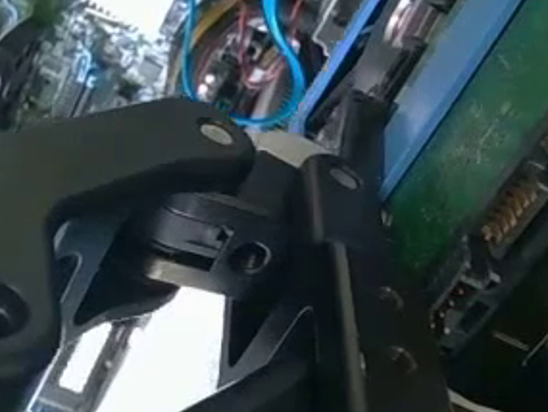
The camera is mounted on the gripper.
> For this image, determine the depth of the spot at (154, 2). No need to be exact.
41 centimeters
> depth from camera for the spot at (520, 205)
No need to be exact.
10 centimeters
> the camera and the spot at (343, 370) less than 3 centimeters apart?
no
